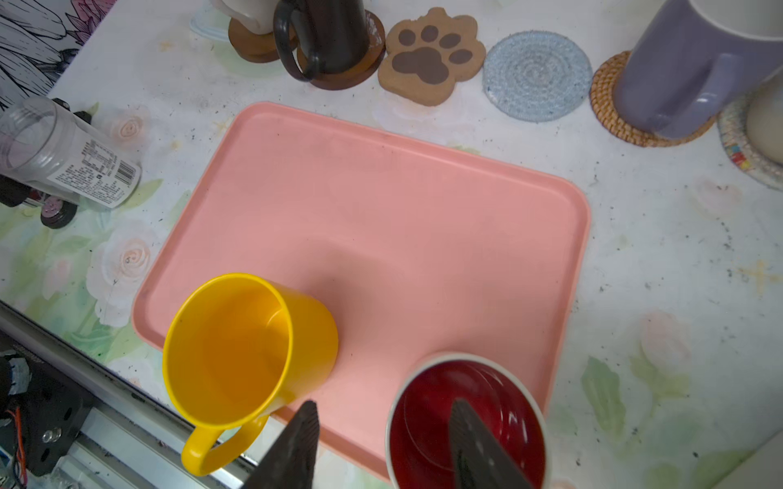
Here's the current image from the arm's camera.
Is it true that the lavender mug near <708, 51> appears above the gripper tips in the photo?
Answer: yes
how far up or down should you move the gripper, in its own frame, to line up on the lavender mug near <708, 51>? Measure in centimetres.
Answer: 12.0 up
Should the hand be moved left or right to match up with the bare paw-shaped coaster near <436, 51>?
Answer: right
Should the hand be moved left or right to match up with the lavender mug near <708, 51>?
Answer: right
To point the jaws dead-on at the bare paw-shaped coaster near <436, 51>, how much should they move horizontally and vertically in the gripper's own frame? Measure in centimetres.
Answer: 5.5 right / 14.1 up
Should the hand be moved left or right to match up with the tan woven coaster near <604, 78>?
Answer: right
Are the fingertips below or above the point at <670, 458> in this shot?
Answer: above
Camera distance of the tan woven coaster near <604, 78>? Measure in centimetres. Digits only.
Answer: 27.3
